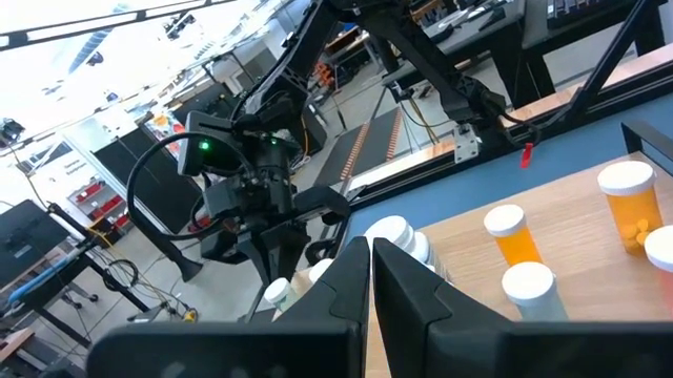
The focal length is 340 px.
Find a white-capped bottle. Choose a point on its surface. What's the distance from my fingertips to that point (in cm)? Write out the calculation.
Where the fingertips would meet: pixel (371, 251), depth: about 11.0 cm
White-capped bottle: pixel (529, 278), depth: about 18.8 cm
Forward = object depth - fingertip depth = 18.8 - 11.0 = 7.8 cm
Right of the fingertips: about 9.6 cm
Down from the fingertips: about 2.9 cm
Straight-line distance = sqrt(forward^2 + right^2 + down^2) = sqrt(7.8^2 + 9.6^2 + 2.9^2) = 12.7 cm
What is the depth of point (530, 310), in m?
0.185
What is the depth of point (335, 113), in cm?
510.8
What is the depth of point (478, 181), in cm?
65.7
